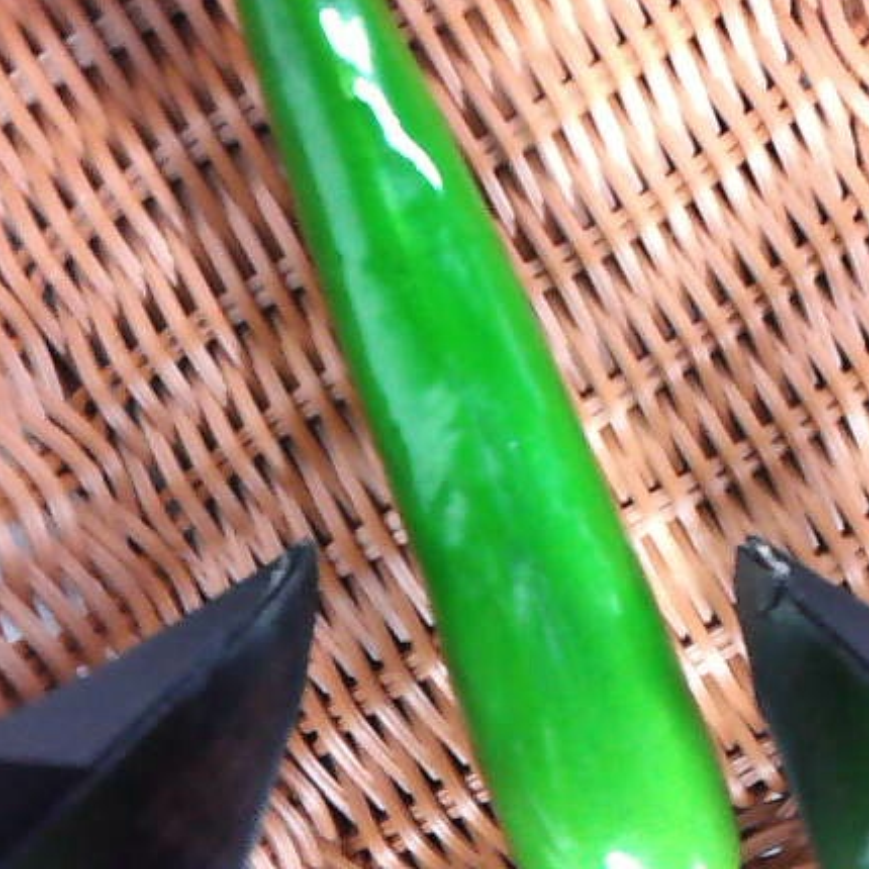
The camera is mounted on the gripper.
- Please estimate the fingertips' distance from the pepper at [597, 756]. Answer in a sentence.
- Distance is 2.6 cm.
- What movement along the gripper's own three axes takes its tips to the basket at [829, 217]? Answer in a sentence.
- Head 5.1 cm right, 4.4 cm up and 4.2 cm forward.
